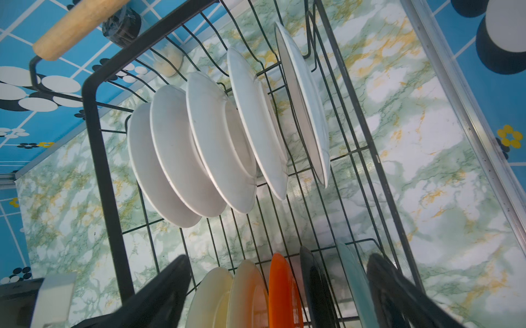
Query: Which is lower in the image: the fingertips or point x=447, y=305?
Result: point x=447, y=305
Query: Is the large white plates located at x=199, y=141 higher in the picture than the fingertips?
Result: yes
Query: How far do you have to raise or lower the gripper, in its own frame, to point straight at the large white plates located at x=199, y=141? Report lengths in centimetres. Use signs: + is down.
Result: -3.1
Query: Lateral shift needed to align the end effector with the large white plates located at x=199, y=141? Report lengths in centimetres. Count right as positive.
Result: -6.5
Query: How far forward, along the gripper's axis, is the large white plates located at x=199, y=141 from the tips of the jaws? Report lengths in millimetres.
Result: 86
